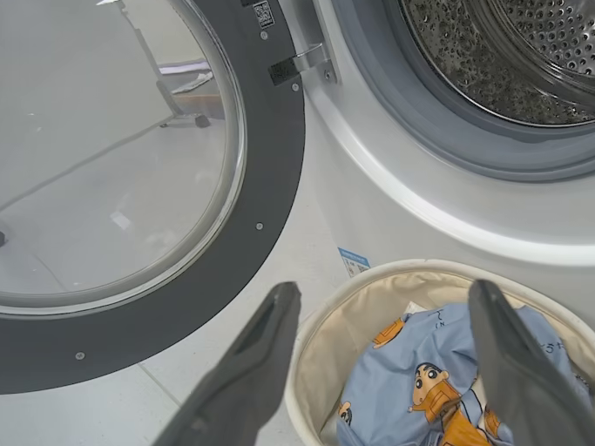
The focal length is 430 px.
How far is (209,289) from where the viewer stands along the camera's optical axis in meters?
0.465

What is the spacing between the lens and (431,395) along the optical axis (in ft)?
1.125

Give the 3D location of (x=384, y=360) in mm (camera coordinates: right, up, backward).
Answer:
(82, -132, -400)

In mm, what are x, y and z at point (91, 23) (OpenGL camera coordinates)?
(-148, 146, -346)

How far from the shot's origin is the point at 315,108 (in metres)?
0.501

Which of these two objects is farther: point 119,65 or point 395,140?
point 395,140

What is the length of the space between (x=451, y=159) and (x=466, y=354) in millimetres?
188

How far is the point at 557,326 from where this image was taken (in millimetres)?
349

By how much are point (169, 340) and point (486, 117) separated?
0.396 meters

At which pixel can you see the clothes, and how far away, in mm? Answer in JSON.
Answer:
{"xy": [394, 415], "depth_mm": 362}

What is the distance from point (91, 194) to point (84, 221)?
0.081 feet

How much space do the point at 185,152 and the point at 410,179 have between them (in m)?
0.232

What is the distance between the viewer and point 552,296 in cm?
37.8

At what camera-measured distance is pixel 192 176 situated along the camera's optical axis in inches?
16.52

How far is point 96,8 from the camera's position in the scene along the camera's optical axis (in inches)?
13.50

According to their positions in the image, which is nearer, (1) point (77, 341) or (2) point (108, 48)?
(2) point (108, 48)

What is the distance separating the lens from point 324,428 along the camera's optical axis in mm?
425
